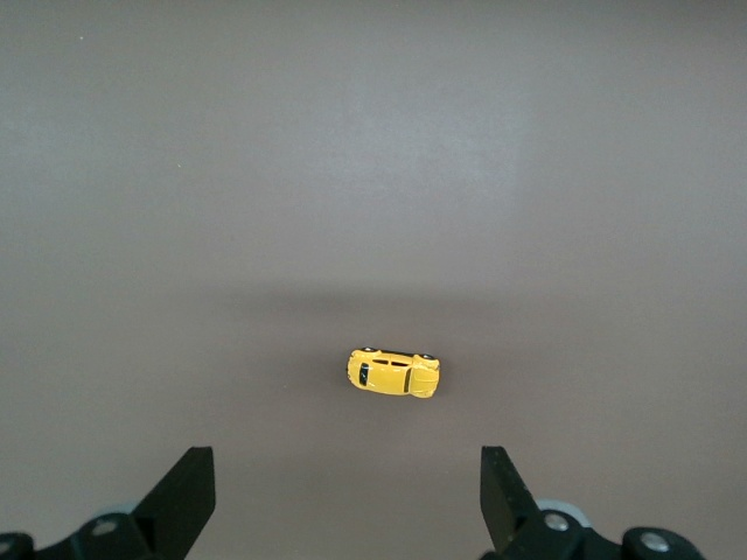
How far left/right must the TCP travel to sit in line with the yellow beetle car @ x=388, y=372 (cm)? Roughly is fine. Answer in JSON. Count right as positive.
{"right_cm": 2}
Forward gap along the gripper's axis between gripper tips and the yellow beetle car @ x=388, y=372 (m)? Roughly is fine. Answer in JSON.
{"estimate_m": 0.34}
